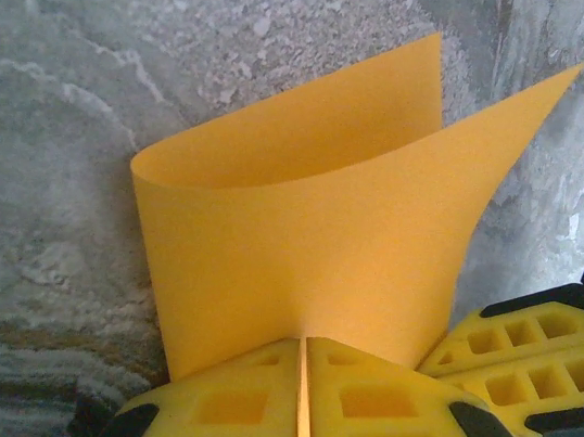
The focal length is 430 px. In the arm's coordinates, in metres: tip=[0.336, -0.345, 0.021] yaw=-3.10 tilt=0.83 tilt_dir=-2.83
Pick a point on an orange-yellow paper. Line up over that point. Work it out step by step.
Orange-yellow paper: at (315, 211)
Spot straight below the gripper: (288, 354)
Offset right in the image ≈ 0.002 m
Offset up in the image ≈ 0.034 m
Image right, in the arm's axes = (cos(yaw), sin(yaw)) = (cos(-3.10), sin(-3.10)) = (-0.999, -0.042)
Image up, in the arm's axes = (-sin(yaw), cos(yaw)) = (0.042, -0.999)
Move = offset right × image right + offset up × image up = 0.002 × (-0.999, -0.042) + 0.034 × (0.042, -0.999) = (-0.001, -0.034) m
Target = tip + move = (0.336, -0.345) + (-0.001, -0.034) = (0.335, -0.379) m
Length of the move = √((-0.001)² + (-0.034)²) = 0.034 m
Lined up already (within 0.02 m)? 0.034 ≥ 0.02, so no
